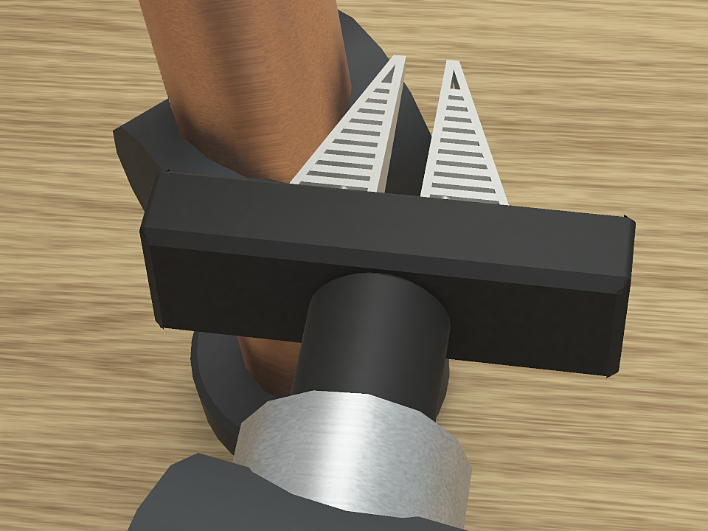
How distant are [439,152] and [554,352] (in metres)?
0.08

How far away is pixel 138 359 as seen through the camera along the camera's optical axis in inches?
39.89

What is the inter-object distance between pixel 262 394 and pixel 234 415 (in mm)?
18

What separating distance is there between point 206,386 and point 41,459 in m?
0.10

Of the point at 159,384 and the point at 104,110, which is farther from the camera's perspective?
the point at 104,110

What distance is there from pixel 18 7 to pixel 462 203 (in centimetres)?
59.0

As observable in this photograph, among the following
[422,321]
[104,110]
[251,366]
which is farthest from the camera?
[104,110]

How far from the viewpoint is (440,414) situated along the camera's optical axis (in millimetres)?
977

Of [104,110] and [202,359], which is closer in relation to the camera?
[202,359]

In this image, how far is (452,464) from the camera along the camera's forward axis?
1.908 feet

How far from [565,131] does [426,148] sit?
0.862 ft

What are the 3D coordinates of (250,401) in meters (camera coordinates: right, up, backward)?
(-0.051, -0.067, -0.952)

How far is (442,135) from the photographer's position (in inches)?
26.78

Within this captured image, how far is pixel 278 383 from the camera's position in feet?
3.07

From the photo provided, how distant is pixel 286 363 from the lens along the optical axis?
916mm

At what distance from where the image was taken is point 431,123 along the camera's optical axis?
107.9 cm

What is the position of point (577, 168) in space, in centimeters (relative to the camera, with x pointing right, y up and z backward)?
(12.1, 5.2, -105.2)

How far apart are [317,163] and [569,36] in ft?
1.51

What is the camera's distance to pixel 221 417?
0.95m

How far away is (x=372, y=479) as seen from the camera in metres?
0.56

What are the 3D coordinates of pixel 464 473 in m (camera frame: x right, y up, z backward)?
(0.034, -0.063, -0.592)

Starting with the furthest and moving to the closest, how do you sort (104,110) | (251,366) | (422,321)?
1. (104,110)
2. (251,366)
3. (422,321)
